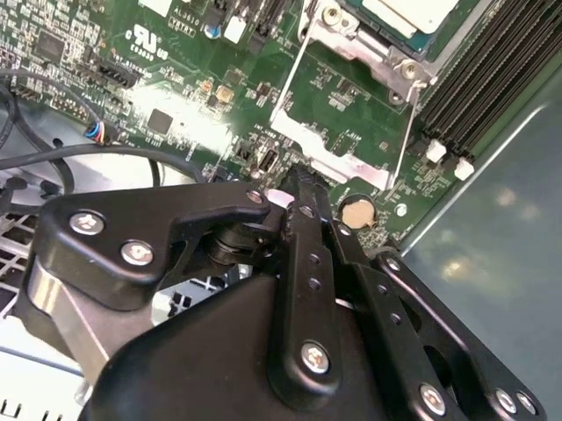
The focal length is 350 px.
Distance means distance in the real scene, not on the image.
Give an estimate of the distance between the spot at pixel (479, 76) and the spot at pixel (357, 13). ~7.1 cm
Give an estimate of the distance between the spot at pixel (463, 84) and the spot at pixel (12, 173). ~26.2 cm
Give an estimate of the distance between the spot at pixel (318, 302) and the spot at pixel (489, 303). ~16.9 cm
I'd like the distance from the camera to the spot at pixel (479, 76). ~17.3 cm
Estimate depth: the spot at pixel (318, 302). ~7.7 cm
